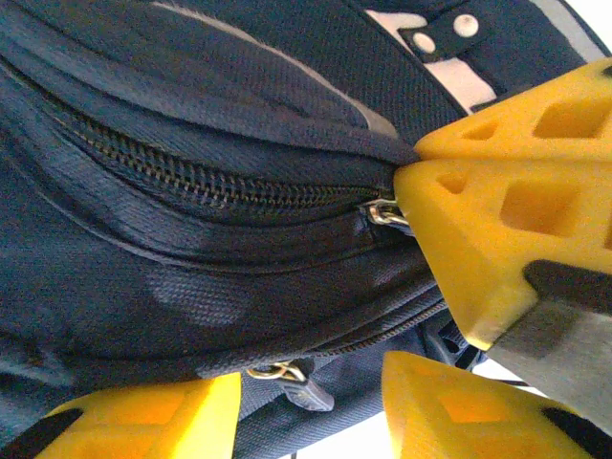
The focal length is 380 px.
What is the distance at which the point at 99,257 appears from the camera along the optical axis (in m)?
0.072

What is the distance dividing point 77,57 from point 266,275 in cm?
5.0

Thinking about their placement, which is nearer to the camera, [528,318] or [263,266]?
[528,318]

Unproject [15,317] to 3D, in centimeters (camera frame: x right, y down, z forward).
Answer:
(-5.4, 1.6, 7.1)

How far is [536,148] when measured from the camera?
6.4 cm

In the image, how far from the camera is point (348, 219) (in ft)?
0.271

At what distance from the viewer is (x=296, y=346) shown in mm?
83

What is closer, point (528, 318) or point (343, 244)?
point (528, 318)

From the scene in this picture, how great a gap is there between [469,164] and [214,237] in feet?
0.163

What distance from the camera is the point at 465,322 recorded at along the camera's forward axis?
6.9 cm

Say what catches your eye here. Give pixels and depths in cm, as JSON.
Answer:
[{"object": "closed zipper", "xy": [210, 186], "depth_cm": 6.8}]

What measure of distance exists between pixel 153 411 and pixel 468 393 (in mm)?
57

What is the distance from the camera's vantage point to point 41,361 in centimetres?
7.0

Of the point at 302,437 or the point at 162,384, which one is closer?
the point at 162,384

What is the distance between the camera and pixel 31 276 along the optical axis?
0.233ft

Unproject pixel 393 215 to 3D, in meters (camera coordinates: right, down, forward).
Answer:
(0.020, -0.004, 0.085)

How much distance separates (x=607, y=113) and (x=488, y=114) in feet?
0.062

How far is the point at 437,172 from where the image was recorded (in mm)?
72
